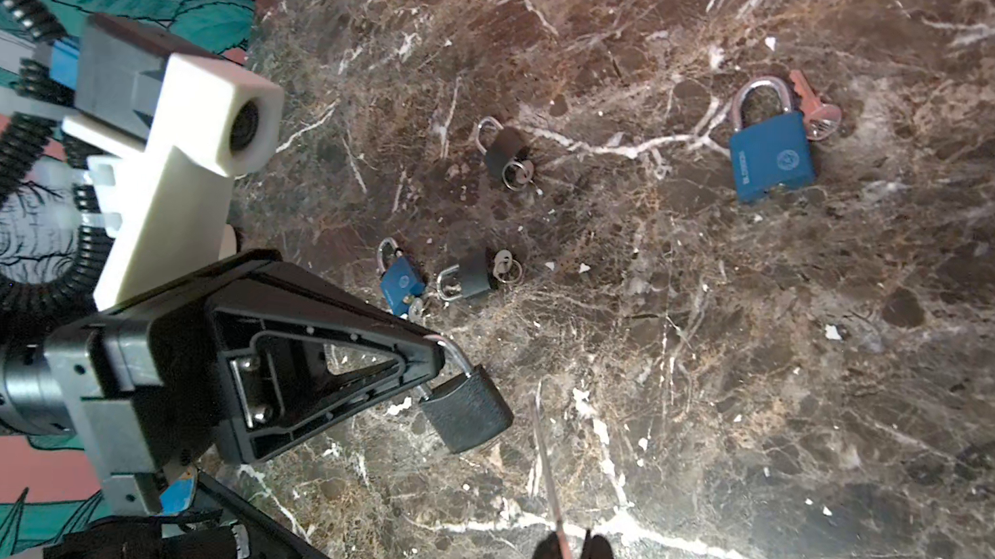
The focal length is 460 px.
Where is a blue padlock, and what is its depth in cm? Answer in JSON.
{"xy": [769, 155], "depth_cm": 23.7}
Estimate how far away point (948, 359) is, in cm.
19.8
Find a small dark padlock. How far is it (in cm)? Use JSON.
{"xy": [466, 410], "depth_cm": 19.4}
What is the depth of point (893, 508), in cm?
20.1
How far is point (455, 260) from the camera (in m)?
0.376
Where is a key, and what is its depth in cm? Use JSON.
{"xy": [546, 459], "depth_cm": 29.5}
